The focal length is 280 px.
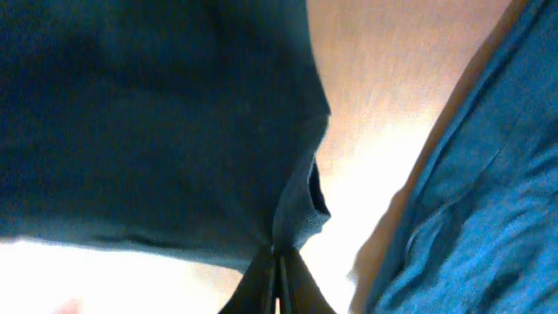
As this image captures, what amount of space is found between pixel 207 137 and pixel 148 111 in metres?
0.06

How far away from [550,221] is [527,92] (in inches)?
5.29

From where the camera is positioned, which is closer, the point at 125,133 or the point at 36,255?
the point at 125,133

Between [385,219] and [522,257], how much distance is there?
0.14 metres

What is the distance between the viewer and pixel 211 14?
0.26m

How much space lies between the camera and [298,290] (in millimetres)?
63

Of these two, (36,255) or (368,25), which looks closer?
(368,25)

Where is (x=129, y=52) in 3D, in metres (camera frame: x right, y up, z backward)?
(-0.137, 0.096, -0.262)

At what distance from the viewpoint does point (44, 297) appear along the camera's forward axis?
43.8 cm

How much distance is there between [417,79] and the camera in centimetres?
26.7

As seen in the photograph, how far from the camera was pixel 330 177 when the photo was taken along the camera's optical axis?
12.18 inches

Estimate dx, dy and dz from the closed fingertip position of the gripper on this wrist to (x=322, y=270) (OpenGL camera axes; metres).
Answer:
(0.057, -0.107, -0.254)

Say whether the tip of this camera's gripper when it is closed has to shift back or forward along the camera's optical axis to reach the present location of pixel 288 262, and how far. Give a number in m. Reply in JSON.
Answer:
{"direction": "back", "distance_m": 0.017}

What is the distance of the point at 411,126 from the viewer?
0.920 feet

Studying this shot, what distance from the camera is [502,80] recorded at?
24.3 cm

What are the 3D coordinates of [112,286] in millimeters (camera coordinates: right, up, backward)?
(-239, -190, -409)

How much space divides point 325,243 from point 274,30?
24.0cm

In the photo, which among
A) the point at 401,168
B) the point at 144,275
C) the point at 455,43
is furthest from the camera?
the point at 144,275

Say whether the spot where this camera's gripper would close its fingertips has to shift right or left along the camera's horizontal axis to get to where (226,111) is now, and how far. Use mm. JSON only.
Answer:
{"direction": "left", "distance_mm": 49}

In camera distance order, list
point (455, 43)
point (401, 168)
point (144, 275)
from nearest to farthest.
point (455, 43) < point (401, 168) < point (144, 275)

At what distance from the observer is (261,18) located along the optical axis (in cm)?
25.7

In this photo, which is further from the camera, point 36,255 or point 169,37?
point 36,255

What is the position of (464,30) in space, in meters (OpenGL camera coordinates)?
(0.167, 0.111, -0.249)

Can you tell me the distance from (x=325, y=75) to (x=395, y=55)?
0.07 meters

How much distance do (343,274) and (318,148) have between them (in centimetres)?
16.4

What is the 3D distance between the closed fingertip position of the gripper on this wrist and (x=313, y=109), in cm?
21.2

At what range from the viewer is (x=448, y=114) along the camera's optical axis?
272 millimetres
